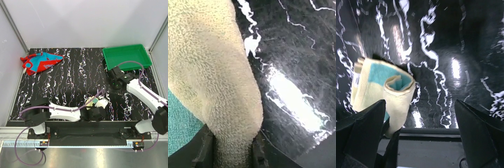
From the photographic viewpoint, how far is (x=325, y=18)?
162 mm

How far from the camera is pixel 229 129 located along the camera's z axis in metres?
0.111

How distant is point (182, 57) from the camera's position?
0.110 meters

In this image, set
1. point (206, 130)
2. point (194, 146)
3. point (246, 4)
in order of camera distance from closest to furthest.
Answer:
point (194, 146), point (206, 130), point (246, 4)

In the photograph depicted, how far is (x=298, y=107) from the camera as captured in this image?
0.165 metres

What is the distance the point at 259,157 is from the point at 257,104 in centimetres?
3.2

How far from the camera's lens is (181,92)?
0.122m

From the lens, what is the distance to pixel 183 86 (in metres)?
0.118

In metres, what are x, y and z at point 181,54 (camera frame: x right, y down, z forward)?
(-0.031, -0.013, 0.109)

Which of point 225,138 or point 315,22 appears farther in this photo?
point 315,22

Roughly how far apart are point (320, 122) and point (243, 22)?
0.082m

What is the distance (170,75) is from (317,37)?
0.095m

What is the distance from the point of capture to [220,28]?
111 mm

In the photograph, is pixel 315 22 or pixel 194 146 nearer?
pixel 194 146

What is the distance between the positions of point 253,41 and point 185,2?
0.063m

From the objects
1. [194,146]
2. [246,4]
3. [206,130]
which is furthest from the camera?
[246,4]

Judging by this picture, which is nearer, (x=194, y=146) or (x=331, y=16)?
(x=194, y=146)

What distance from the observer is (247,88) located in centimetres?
11.7

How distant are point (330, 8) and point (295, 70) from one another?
0.143ft

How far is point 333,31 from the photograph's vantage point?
0.534ft

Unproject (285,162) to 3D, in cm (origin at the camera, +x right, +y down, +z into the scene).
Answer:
(1.2, 2.8, 8.9)

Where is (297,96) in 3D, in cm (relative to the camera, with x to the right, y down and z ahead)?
(2.9, 0.8, 16.4)
